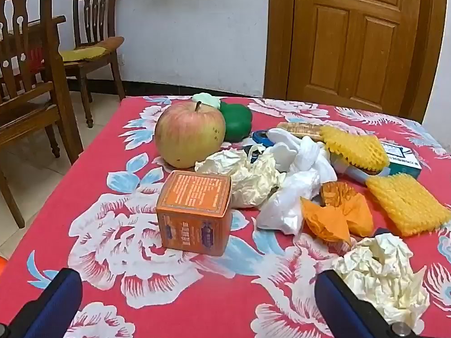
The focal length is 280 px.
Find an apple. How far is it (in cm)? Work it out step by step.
Position in the image: (189, 131)
Endpoints: (158, 151), (219, 111)
Apparent size = sqrt((219 - 158)**2 + (151 - 111)**2) = 73 px
Actual size ~ 7.3 cm
Depth = focal length * actual size / apparent size = 280 * 7.3 / 73 = 28.0 cm
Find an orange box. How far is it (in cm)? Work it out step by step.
Position in the image: (192, 207)
Endpoints: (189, 251), (198, 173)
Apparent size = sqrt((198 - 189)**2 + (251 - 173)**2) = 79 px
Actual size ~ 5.8 cm
Depth = focal length * actual size / apparent size = 280 * 5.8 / 79 = 20.6 cm
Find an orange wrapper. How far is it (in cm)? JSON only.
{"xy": [337, 195], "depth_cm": 22.5}
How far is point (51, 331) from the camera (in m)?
0.074
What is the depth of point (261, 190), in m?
0.232
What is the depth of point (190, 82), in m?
1.755
